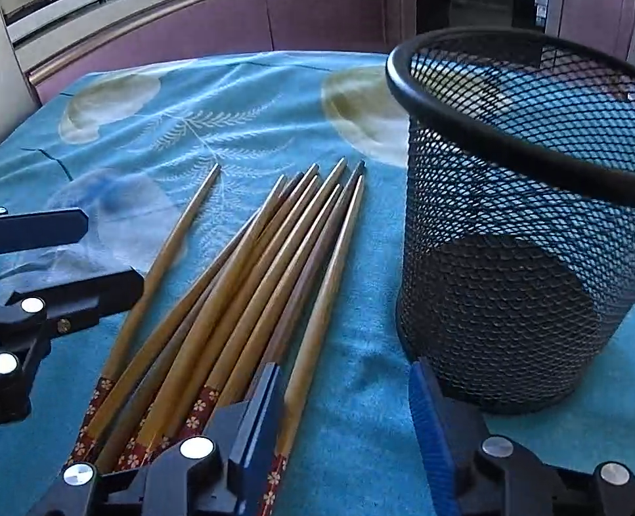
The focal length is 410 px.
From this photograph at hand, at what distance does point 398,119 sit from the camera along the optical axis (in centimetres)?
24.9

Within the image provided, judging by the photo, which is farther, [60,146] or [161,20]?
[161,20]

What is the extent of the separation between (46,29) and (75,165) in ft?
2.240

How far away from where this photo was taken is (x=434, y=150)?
0.079 meters

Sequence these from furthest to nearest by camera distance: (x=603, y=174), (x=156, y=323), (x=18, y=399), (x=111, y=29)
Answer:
1. (x=111, y=29)
2. (x=156, y=323)
3. (x=18, y=399)
4. (x=603, y=174)

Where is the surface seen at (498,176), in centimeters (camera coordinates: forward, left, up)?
(6.6, -3.2, 1.5)

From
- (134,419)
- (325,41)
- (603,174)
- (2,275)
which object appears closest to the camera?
(603,174)

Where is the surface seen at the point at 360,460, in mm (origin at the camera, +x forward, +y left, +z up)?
(114, -13, -63)

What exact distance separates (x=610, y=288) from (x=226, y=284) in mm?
139

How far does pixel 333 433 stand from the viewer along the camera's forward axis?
0.397 feet

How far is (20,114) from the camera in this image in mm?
422

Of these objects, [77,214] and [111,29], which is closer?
[77,214]

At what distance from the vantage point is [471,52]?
105mm

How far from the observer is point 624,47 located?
4.588 ft

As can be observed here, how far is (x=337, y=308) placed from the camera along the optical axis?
0.156m

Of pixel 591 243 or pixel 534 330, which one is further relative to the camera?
pixel 534 330

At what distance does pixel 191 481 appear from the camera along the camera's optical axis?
67mm

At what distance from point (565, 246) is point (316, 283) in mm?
111

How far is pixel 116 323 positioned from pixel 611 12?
2.404 metres

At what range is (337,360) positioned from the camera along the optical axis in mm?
140

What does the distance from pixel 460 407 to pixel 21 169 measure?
0.390 metres

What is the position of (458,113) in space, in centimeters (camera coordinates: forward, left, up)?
(6.3, -2.4, 2.5)

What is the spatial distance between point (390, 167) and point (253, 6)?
0.991 m
